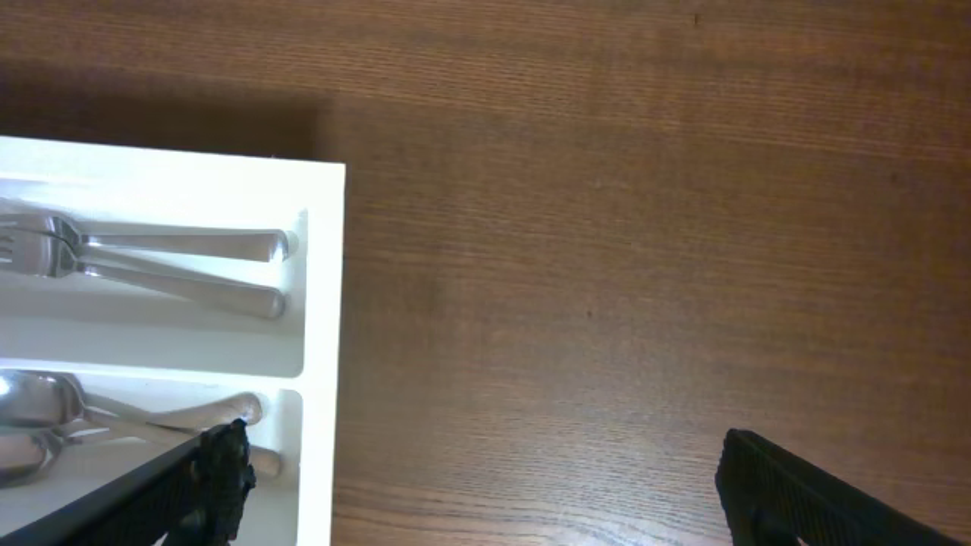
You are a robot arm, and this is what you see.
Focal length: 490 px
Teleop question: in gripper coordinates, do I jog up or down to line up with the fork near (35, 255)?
down
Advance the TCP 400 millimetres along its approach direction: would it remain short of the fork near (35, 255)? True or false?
false
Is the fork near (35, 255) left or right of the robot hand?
left
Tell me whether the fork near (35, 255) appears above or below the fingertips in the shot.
above
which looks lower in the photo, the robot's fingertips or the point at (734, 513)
the point at (734, 513)
